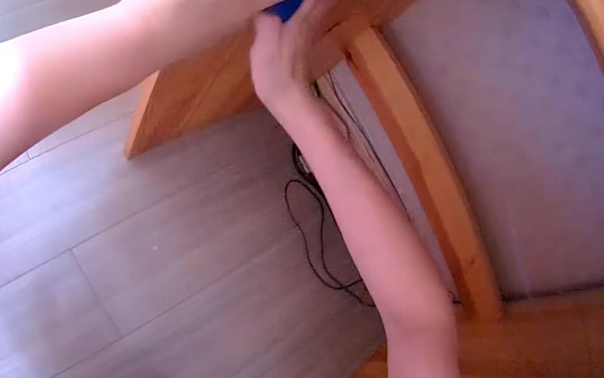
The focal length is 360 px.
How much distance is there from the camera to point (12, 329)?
372 millimetres

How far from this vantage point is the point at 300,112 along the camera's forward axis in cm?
30.1

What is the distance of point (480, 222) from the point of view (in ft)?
1.916

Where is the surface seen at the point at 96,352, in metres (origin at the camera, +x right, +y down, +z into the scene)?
(-0.309, 0.263, 0.446)

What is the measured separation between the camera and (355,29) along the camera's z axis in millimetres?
535

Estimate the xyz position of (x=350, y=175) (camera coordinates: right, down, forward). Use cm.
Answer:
(4.1, -1.1, 29.9)

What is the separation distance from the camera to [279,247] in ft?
2.187

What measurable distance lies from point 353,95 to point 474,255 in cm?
41.7

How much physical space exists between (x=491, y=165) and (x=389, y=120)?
200mm

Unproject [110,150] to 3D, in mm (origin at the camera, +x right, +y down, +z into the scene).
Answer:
(-321, -64, 535)

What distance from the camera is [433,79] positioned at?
1.797 feet

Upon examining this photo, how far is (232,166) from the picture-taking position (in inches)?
25.50

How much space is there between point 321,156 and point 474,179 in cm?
39.1

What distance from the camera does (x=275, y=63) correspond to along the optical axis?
273 millimetres

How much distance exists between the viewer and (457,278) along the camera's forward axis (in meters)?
0.625

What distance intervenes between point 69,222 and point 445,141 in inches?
24.91
